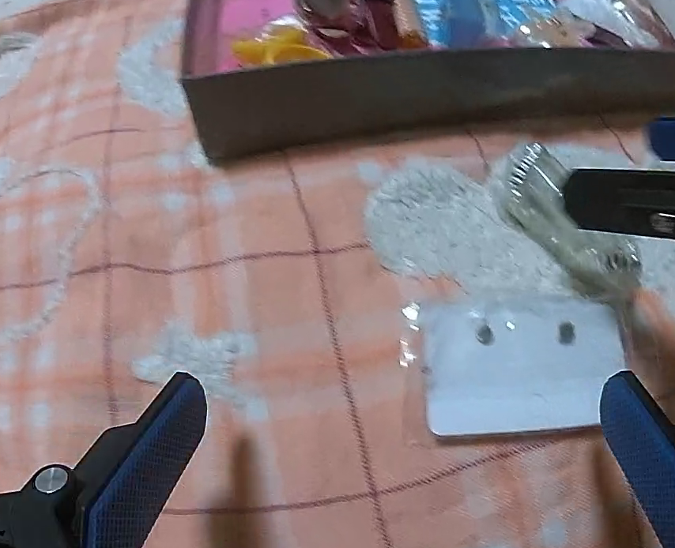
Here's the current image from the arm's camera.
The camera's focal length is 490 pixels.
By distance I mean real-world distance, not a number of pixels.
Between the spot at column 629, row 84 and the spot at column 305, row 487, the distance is 22 cm.
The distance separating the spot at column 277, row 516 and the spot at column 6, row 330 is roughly 12 cm.
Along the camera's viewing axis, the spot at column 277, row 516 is 13 cm out.
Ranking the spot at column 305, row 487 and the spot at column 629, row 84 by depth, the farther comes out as the spot at column 629, row 84.
